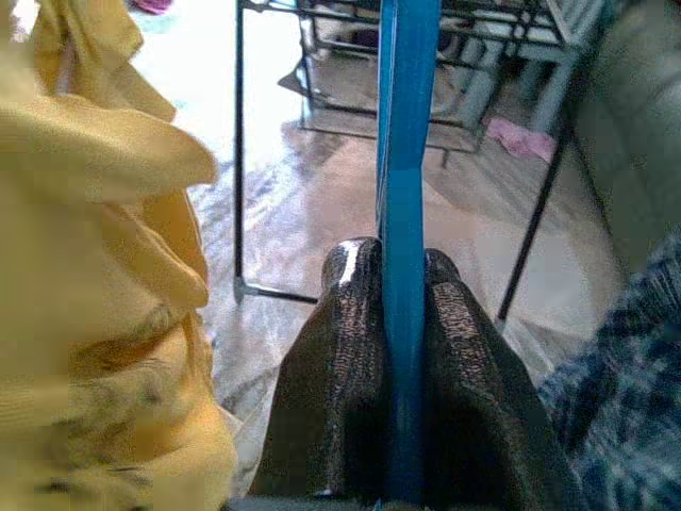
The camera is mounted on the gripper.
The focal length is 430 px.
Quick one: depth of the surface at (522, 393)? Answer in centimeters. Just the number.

6.0

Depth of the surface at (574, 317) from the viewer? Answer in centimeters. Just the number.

94.3

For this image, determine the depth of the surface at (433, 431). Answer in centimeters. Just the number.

6.2

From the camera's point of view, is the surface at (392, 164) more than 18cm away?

no

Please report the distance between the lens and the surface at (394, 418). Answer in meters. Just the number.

0.066

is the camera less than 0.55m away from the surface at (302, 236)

no

